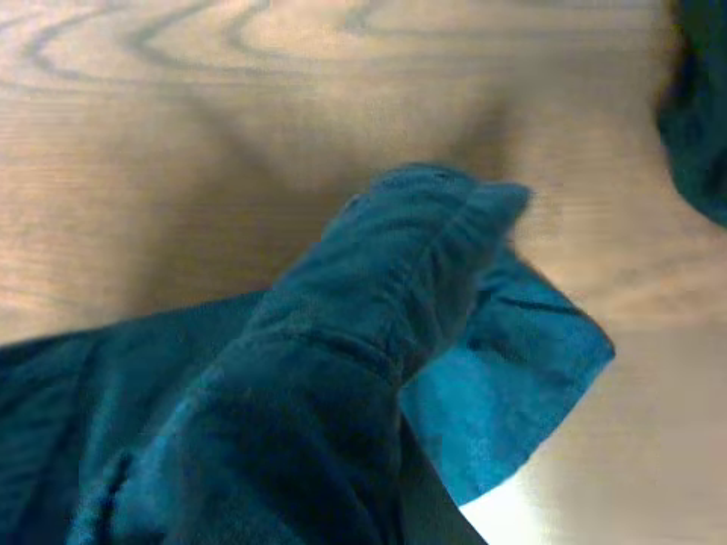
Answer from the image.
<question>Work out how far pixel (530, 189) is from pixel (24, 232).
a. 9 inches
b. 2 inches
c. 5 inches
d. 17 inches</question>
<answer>d.</answer>
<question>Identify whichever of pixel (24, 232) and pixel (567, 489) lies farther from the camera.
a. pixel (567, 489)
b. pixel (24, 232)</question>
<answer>b.</answer>
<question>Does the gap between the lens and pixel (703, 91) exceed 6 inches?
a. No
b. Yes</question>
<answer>b.</answer>
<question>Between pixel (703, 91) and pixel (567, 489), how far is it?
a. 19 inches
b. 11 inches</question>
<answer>b.</answer>
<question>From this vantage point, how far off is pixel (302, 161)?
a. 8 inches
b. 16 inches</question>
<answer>b.</answer>
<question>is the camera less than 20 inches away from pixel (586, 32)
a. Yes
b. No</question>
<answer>a.</answer>
